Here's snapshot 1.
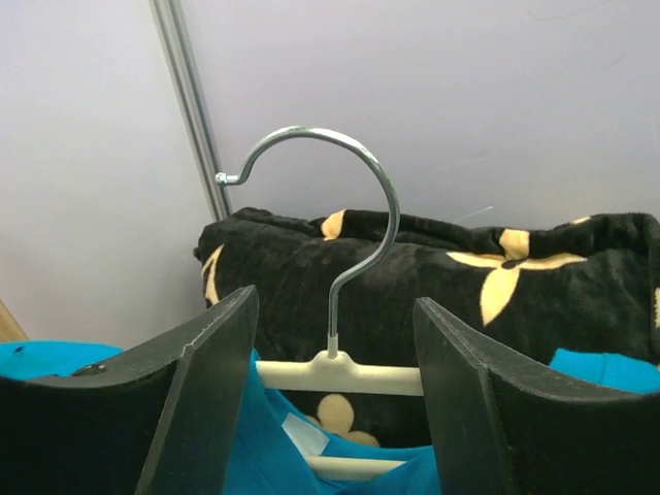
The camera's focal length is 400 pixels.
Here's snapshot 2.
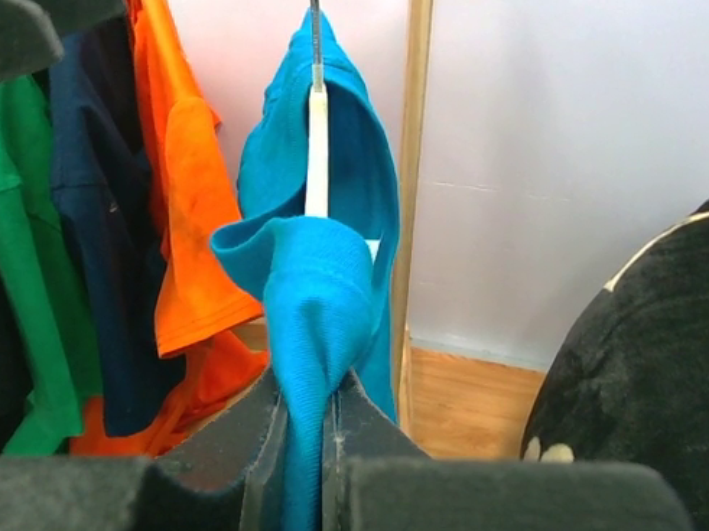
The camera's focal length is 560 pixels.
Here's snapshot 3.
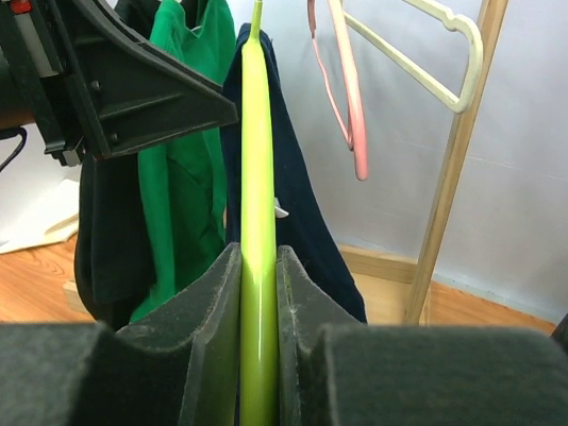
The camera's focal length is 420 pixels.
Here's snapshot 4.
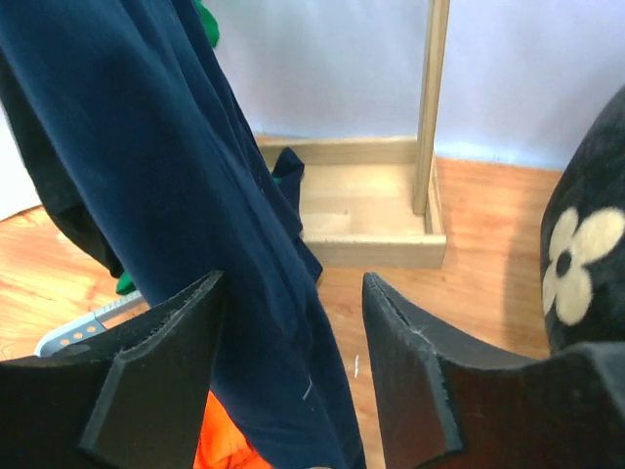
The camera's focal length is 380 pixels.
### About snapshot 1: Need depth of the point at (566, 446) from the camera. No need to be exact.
5 centimeters.

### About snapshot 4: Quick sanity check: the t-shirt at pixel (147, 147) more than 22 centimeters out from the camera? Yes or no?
No.

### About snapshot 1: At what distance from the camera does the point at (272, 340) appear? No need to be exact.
48 centimeters.

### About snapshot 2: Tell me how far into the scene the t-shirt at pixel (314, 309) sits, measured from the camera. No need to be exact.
11 centimeters.

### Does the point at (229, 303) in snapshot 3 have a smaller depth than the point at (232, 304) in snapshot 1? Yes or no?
Yes.

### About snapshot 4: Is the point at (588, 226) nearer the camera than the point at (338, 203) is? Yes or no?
Yes.

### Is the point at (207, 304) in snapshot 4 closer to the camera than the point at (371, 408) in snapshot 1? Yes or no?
Yes.

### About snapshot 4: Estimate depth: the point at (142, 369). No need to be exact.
7 centimeters.

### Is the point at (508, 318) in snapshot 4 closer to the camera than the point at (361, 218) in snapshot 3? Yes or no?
Yes.

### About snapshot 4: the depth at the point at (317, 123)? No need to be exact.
75 centimeters.

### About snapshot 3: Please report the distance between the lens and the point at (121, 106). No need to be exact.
22 centimeters.

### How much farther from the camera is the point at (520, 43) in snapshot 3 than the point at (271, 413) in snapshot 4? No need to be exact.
37 centimeters.

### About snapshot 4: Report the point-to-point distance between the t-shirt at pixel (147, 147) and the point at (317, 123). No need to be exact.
66 centimeters.

